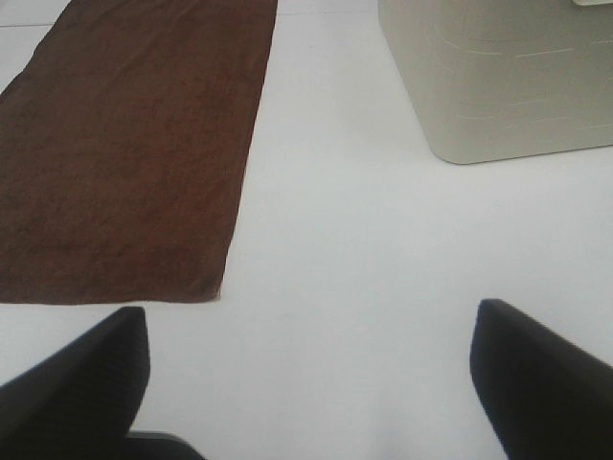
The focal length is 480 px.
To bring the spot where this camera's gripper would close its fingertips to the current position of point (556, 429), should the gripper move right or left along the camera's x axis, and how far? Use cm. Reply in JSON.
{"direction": "right", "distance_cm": 4.4}

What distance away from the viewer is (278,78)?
0.599 metres

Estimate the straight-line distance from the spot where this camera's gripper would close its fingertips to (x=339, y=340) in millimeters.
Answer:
265

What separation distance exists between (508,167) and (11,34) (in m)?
0.692

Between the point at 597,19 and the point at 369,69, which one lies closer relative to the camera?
the point at 597,19

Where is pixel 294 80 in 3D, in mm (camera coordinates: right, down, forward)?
(-15, -166, 596)

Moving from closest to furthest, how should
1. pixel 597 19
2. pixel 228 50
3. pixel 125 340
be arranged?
pixel 125 340 → pixel 597 19 → pixel 228 50

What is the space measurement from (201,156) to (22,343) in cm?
23.8

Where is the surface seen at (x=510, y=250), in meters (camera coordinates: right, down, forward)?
(0.177, 0.032, 0.419)

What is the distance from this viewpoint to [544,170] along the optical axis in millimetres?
477

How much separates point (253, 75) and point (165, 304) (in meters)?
0.325

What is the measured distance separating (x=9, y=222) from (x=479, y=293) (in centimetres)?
43.8

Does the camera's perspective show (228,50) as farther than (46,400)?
Yes

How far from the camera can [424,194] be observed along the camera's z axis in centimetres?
46.6

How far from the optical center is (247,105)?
1.858 feet

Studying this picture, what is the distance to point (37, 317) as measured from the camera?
1.320 ft

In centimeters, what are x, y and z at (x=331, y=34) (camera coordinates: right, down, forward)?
(3.4, -24.5, 65.7)

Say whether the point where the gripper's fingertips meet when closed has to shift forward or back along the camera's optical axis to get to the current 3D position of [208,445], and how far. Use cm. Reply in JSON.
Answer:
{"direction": "forward", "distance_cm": 21.2}

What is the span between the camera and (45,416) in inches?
2.97

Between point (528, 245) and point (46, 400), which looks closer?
point (46, 400)

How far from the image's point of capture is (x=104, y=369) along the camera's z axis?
0.096m

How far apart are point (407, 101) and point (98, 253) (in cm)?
36.9

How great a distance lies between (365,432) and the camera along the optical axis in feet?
1.090

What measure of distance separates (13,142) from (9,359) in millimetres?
272

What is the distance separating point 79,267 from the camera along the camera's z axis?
43.0 centimetres

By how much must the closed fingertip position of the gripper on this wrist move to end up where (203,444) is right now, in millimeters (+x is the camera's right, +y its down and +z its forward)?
(-71, 127, 212)

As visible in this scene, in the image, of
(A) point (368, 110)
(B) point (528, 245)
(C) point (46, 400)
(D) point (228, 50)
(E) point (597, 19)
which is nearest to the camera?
(C) point (46, 400)
